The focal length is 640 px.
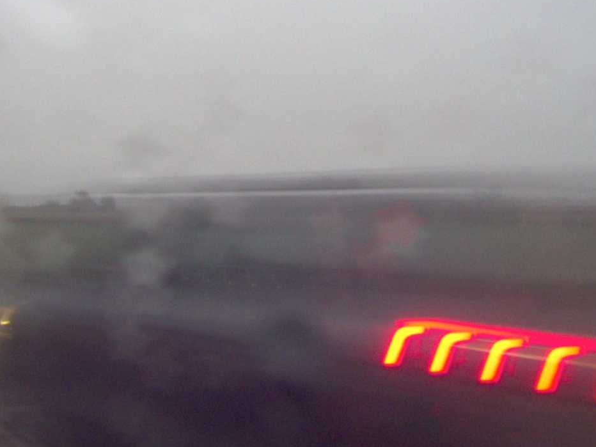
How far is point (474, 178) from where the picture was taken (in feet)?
7.33

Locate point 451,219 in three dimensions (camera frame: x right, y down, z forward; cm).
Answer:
(47, -2, 211)

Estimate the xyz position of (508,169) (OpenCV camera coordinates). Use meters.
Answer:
(0.66, -0.18, 2.18)

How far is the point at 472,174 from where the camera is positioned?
2.25 metres

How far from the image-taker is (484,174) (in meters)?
2.23

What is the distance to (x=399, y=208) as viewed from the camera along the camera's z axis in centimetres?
225

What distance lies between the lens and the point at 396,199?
224 cm

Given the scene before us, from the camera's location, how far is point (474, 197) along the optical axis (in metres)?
2.16

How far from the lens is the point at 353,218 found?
2.28 metres

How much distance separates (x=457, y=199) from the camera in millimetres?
2569

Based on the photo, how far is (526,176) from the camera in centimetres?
215

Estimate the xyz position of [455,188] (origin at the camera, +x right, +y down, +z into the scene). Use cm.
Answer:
(55, -13, 240)
